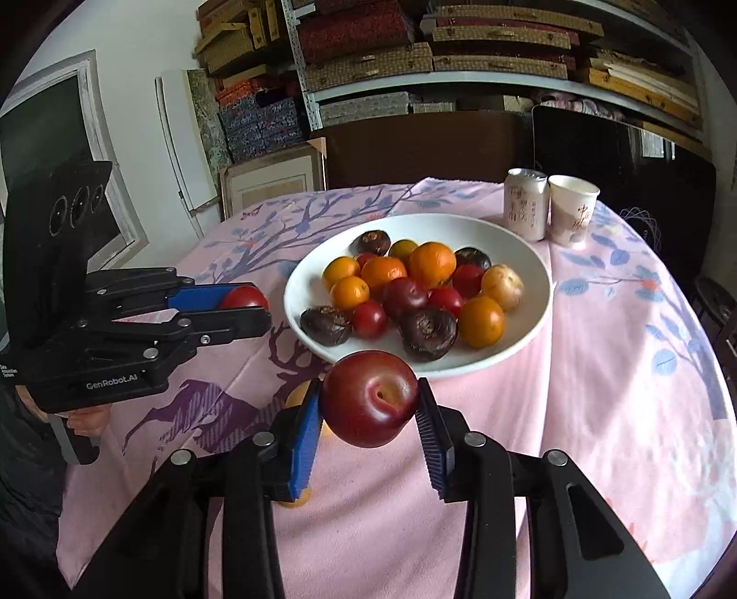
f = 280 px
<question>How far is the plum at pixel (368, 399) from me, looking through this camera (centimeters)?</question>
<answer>In this image, the depth of the plum at pixel (368, 399) is roughly 9.9 cm.</answer>
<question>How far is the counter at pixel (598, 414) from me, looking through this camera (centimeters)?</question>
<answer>In this image, the depth of the counter at pixel (598, 414) is roughly 14.4 cm.</answer>
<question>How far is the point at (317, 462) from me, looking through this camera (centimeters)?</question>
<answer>In this image, the depth of the point at (317, 462) is roughly 17.3 cm.</answer>
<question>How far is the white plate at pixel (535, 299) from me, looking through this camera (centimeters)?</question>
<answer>In this image, the depth of the white plate at pixel (535, 299) is roughly 21.7 cm.</answer>
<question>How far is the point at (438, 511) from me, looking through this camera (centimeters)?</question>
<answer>In this image, the depth of the point at (438, 511) is roughly 13.3 cm.</answer>
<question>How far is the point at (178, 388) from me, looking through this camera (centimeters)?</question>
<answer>In this image, the depth of the point at (178, 388) is roughly 24.2 cm.</answer>
